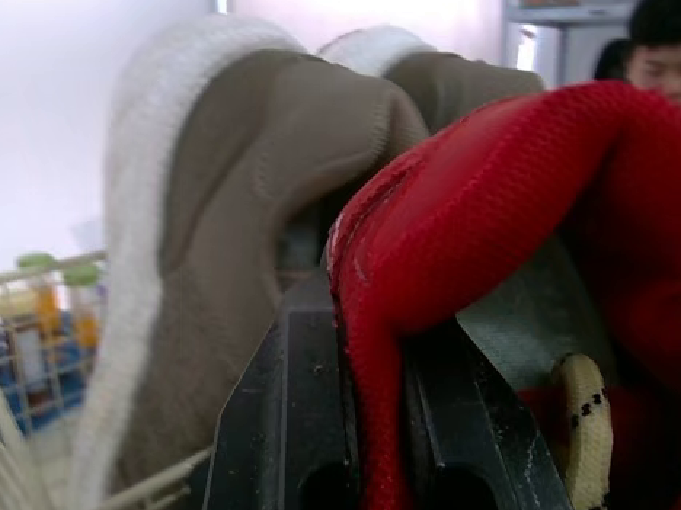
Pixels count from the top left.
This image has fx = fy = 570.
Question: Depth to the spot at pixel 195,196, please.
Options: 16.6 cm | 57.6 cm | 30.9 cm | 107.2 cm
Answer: 16.6 cm

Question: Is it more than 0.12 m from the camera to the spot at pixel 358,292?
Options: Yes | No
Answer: No

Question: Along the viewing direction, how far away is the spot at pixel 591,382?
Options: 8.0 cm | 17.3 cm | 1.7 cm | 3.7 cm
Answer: 8.0 cm

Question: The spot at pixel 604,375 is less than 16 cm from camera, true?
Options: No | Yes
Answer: Yes

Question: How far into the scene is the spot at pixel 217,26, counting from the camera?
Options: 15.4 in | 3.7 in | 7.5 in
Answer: 7.5 in

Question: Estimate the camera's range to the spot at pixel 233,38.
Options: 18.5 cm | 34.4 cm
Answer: 18.5 cm

